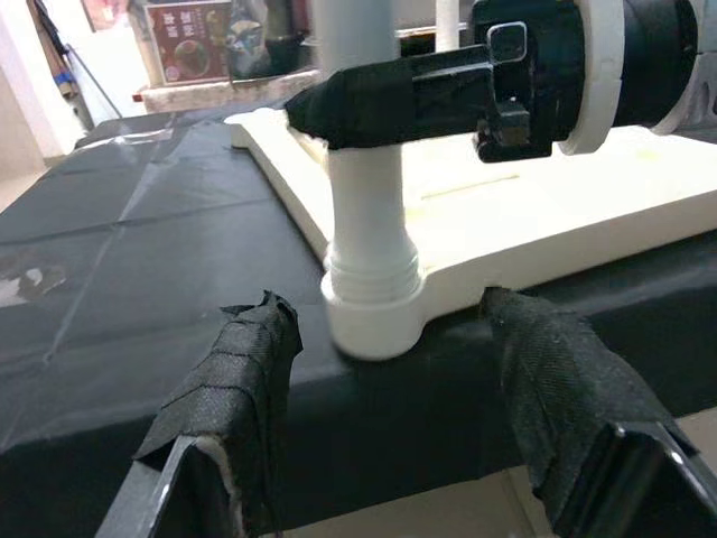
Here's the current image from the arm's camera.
> How far does pixel (232, 497) lie from the point of view of this shot, in metres?
~0.064 m.
> What depth does the camera see pixel (393, 484) at, in metres?
~0.232 m.
> How far does pixel (528, 427) lie from the point of view of this shot, in metres?
~0.081 m.
> Quick one: pixel (543, 102) nearer the lens than pixel (375, 306)? Return a boolean.
True
